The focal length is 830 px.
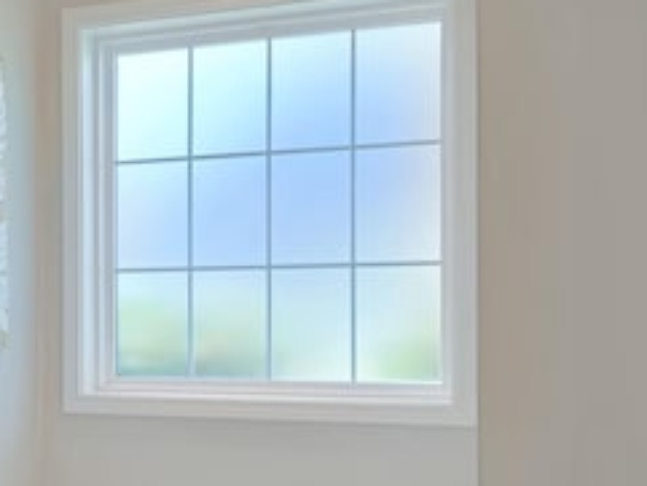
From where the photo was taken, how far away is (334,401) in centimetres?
244

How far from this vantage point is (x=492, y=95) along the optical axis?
41.5 inches

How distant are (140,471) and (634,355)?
1.95 metres

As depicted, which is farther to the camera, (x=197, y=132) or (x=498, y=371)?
(x=197, y=132)

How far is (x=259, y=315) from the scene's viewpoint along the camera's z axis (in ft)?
8.70

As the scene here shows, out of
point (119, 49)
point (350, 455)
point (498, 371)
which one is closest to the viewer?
point (498, 371)

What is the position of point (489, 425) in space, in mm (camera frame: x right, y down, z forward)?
(203, 226, 1007)

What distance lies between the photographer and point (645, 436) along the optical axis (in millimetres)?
954

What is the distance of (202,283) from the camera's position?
272 centimetres

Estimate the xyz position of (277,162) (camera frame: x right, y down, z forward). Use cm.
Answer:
(-15, -24, 269)

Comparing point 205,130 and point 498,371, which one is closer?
point 498,371

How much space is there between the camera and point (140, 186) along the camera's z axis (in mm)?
2816

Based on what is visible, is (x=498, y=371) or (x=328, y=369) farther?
(x=328, y=369)

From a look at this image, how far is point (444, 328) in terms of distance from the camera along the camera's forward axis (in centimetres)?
242

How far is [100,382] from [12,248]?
1.69ft

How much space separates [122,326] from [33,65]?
2.94 ft

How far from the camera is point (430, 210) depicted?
8.30 ft

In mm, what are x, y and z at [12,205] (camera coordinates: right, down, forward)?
(-980, -110, 2610)

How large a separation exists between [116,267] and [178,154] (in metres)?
0.43

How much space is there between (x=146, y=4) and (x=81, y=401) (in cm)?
128

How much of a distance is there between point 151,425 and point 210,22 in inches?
50.9

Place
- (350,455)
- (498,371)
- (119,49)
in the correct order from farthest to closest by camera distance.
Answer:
(119,49)
(350,455)
(498,371)

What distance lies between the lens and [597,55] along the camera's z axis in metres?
1.02
